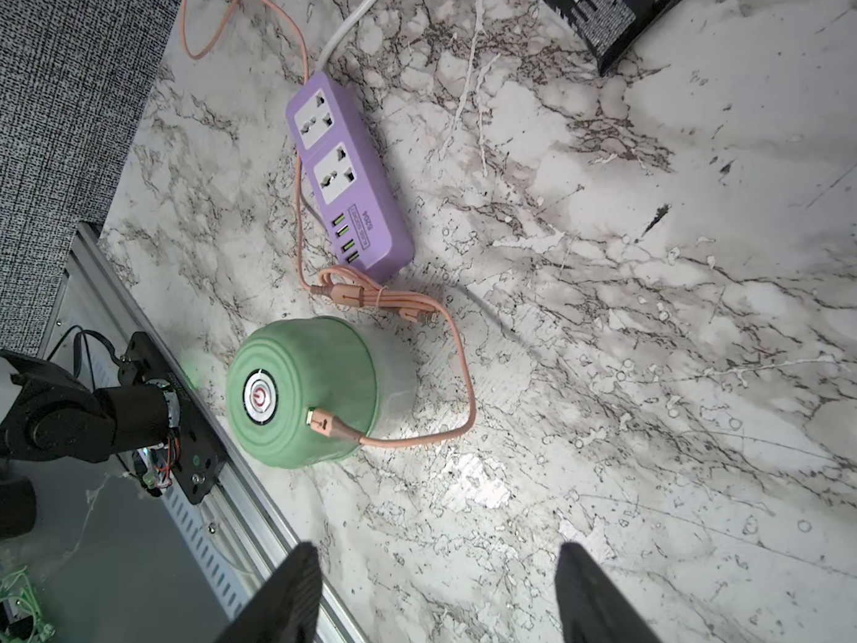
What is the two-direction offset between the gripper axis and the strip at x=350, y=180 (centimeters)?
left 7.1 cm, up 4.5 cm

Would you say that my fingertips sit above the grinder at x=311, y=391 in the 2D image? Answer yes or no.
no

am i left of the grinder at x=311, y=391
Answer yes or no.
no

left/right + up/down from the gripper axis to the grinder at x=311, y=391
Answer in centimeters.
left 7.1 cm, down 3.7 cm

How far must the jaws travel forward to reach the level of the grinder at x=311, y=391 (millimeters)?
around 123 mm

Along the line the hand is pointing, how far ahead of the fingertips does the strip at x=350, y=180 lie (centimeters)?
around 27.0 cm

